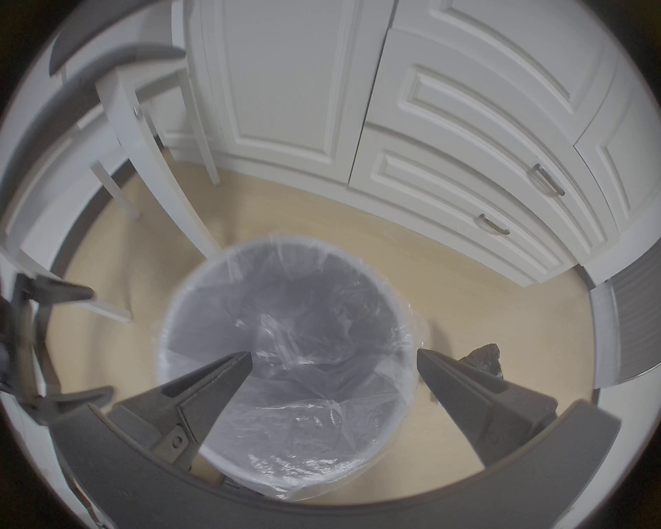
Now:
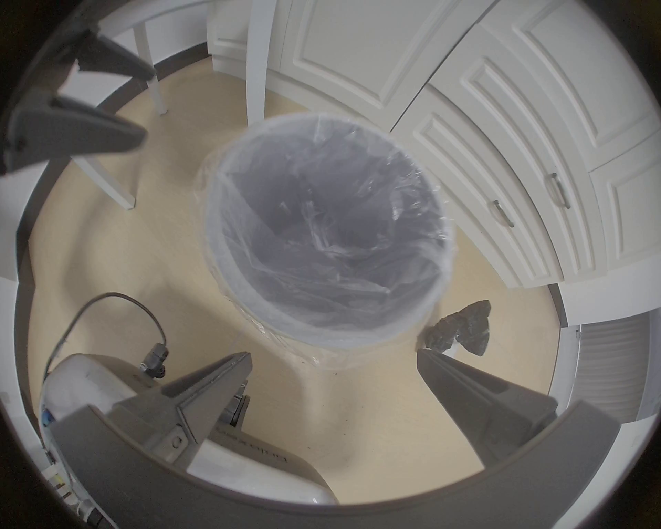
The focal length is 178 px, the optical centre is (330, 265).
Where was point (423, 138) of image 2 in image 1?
[383, 178]
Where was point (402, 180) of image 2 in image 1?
[341, 289]
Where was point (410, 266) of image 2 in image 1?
[366, 387]
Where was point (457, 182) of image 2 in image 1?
[434, 209]
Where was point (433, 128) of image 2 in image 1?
[389, 165]
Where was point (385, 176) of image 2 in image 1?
[326, 283]
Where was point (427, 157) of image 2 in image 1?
[394, 195]
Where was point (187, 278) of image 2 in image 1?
hidden
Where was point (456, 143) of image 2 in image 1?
[419, 172]
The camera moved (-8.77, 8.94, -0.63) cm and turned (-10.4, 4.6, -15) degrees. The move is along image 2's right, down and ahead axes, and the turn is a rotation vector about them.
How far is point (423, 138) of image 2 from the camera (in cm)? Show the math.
Match in image 1: (383, 178)
Lens distortion: too large to triangulate
Depth by eye ~ 37.7 cm
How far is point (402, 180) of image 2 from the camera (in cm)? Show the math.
Match in image 1: (341, 289)
Lens distortion: too large to triangulate
Depth by eye ~ 19.1 cm
